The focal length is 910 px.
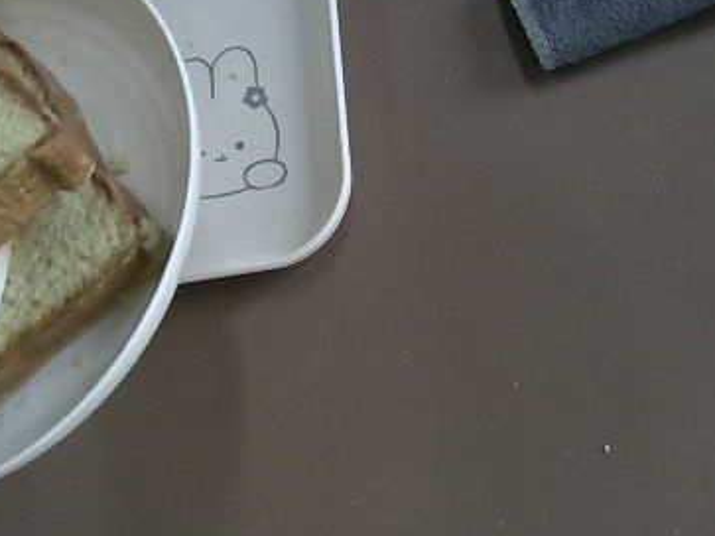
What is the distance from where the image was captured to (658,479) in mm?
308

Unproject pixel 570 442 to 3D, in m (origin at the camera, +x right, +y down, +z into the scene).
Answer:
(0.075, 0.062, 0.319)

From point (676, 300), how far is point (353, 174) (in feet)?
0.427

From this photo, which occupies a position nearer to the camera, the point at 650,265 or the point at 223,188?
the point at 650,265

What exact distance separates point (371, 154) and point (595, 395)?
127 mm

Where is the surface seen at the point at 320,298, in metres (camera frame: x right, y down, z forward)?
(-0.015, 0.012, 0.357)

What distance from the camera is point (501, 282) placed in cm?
33.8

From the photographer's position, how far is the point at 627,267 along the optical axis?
1.070ft

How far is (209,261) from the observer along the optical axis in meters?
0.372

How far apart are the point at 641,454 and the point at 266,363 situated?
144 mm

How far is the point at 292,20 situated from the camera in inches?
15.15

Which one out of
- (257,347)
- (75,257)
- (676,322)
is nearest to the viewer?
(75,257)

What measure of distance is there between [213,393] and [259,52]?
142 millimetres

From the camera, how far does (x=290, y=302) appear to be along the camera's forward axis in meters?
0.361

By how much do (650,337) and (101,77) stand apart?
209 mm

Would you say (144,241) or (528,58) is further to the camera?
(528,58)

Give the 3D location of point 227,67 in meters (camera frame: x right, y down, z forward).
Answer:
(-0.055, -0.083, 0.389)

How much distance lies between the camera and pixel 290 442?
349mm

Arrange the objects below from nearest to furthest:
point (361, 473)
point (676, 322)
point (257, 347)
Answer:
point (676, 322) < point (361, 473) < point (257, 347)

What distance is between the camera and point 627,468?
1.022ft

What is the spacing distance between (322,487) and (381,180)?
121mm

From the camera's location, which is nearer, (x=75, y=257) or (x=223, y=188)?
(x=75, y=257)

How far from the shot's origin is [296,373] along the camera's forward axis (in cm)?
35.4
